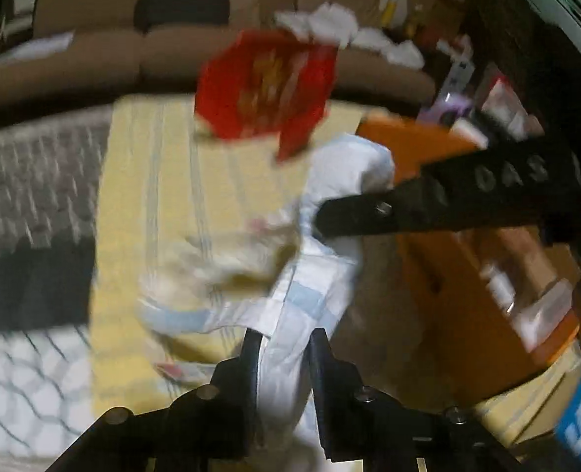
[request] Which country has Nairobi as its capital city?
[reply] Kenya
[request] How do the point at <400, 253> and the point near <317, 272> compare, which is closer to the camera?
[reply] the point near <317, 272>
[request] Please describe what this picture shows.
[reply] A black gripper is positioned at a crumpled white and pale blue item above a yellow patterned surface, with a red object, an orange container and a brown sofa also in view.
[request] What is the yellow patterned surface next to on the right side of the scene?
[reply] It is next to an orange container holding various items.
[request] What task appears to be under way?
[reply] Picking up or moving a crumpled, pale item
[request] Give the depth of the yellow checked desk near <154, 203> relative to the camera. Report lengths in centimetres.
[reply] ~27.8 centimeters
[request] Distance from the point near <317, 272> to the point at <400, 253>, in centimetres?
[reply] ~16.4 centimeters
